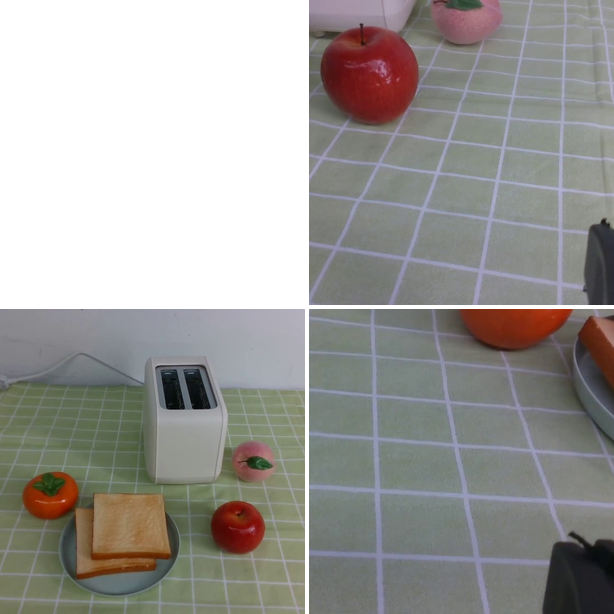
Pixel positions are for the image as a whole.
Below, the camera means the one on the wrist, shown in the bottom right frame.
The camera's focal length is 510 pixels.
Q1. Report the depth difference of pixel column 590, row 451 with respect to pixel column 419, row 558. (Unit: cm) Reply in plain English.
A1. by 8.9 cm

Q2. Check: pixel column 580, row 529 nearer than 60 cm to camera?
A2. Yes

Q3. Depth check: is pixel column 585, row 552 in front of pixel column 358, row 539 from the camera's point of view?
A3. Yes

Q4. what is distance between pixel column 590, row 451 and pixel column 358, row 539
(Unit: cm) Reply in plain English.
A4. They're about 16.1 cm apart.

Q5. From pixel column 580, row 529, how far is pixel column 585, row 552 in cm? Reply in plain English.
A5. Roughly 17.0 cm in a straight line.

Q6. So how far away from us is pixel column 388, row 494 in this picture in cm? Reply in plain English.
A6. I'd estimate 25.8 cm.

